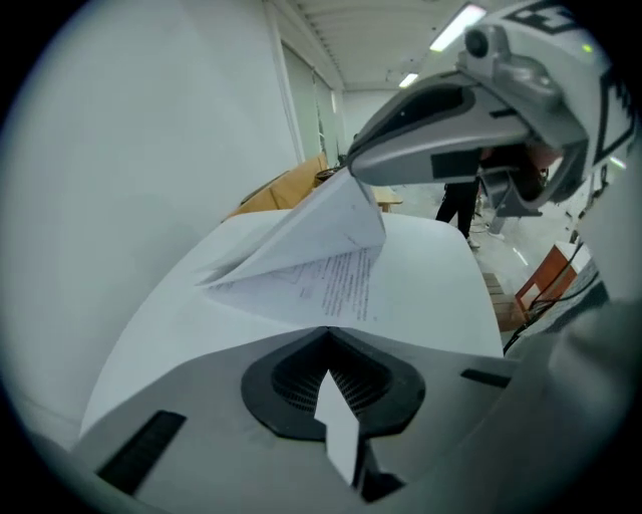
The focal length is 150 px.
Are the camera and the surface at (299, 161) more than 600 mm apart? yes
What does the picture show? A robot gripper lifts the corner of some printed sheets on a white table, with another gripper in the foreground and a room behind.
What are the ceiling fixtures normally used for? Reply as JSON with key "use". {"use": "lighting the room"}
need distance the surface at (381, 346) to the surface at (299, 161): 1545 mm
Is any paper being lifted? Yes, a sheet is raised.
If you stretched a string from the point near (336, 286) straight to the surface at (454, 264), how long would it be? 178 mm
